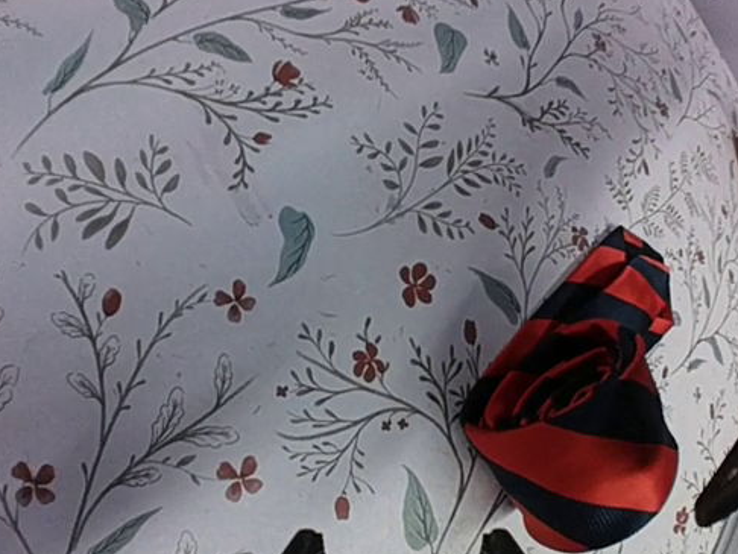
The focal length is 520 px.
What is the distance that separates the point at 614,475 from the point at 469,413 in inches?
2.34

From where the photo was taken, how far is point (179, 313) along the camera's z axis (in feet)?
0.488

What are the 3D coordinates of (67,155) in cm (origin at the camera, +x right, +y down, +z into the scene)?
(-9.4, -3.8, 14.1)

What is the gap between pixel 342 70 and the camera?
19.6 cm

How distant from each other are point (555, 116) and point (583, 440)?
0.600 ft

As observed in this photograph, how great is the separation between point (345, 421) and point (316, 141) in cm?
9.9

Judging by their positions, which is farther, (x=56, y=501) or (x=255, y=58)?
(x=255, y=58)

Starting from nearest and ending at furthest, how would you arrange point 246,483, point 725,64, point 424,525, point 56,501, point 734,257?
point 56,501, point 246,483, point 424,525, point 734,257, point 725,64

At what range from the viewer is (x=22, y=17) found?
0.138 m

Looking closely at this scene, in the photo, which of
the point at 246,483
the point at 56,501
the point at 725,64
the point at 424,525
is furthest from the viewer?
the point at 725,64

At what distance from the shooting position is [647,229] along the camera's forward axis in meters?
0.281

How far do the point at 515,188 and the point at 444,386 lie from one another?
99 mm

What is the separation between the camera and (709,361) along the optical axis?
29.2 centimetres

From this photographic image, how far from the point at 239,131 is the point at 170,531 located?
5.14 inches

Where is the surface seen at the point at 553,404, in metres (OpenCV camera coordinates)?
(0.065, 0.045, 0.173)

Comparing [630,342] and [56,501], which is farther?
[630,342]

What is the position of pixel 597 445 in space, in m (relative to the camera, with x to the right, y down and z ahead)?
(0.069, 0.051, 0.141)

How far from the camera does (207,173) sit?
0.162m

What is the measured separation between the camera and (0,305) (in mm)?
123

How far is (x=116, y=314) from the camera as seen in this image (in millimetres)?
140

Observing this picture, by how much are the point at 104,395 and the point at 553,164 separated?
22.3 cm

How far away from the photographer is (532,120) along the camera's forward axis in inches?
9.69

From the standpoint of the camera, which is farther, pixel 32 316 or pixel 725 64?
pixel 725 64
